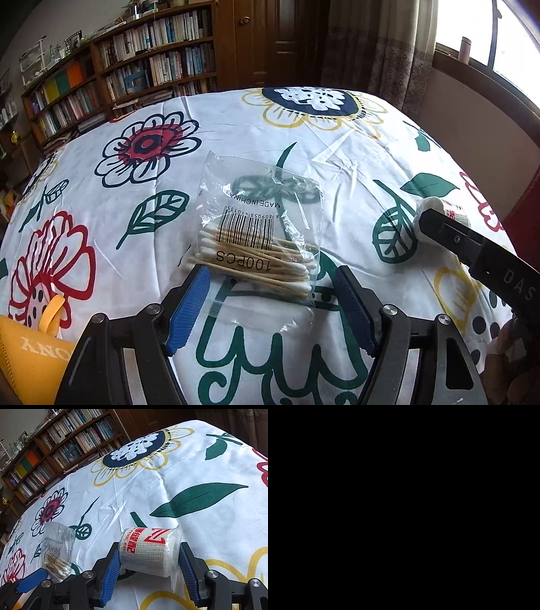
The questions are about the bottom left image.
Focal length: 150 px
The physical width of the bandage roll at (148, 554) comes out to 1.7 inches.
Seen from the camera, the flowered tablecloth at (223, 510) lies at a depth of 5.3 inches.
